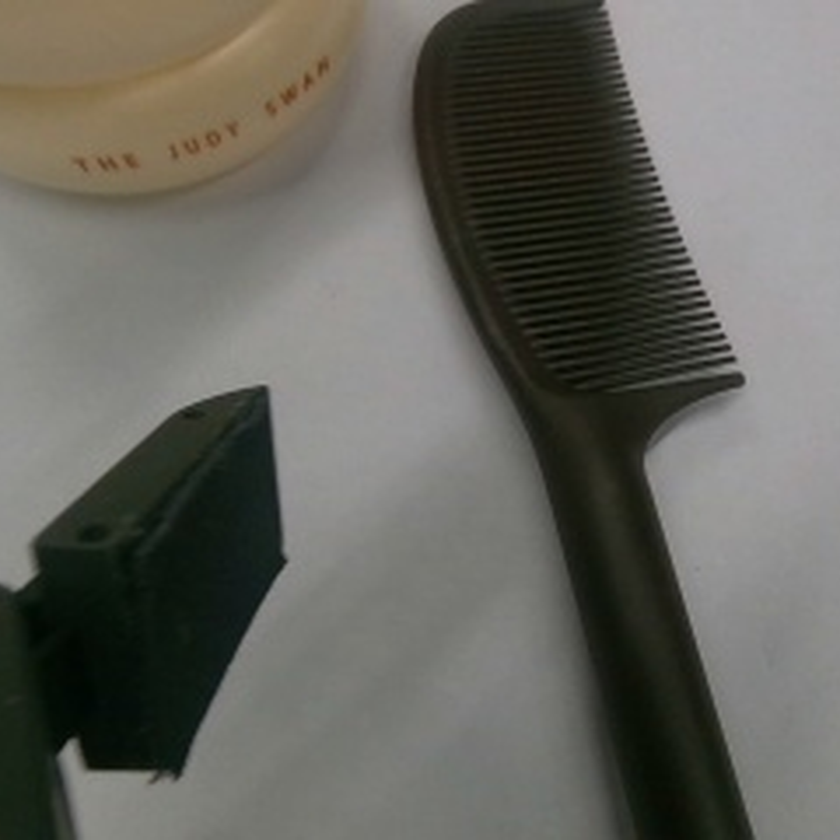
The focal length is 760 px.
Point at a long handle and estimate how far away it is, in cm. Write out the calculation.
Position in the image: (645, 593)
Endpoints: (593, 652), (688, 627)
Apparent size = sqrt((688 - 593)**2 + (652 - 627)**2) = 98 px
Physical size ~ 1.8 cm
Depth = focal length * physical size / apparent size = 760 * 1.8 / 98 = 14.0 cm
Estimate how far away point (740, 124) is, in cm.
17.6
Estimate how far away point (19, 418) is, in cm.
14.9
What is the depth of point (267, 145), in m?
0.156
